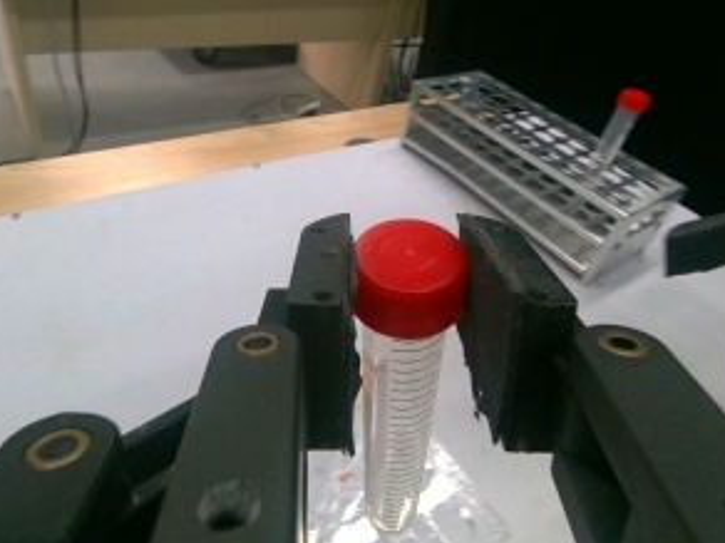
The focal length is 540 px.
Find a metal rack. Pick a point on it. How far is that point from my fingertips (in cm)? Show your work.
Where the fingertips would meet: at (397, 262), depth ≈ 11.2 cm
Metal rack: at (544, 172), depth ≈ 48.0 cm
Ahead = object depth - fingertip depth = 48.0 - 11.2 = 36.8 cm
Right of the fingertips ≈ 16.4 cm
Down from the fingertips ≈ -7.4 cm
Straight-line distance = sqrt(ahead^2 + right^2 + down^2) = sqrt(36.8^2 + 16.4^2 + (-7.4)^2) = 41.0 cm
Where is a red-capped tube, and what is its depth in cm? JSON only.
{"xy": [408, 328], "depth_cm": 9.6}
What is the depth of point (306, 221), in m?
0.449
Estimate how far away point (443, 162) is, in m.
0.534
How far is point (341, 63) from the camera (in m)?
2.170
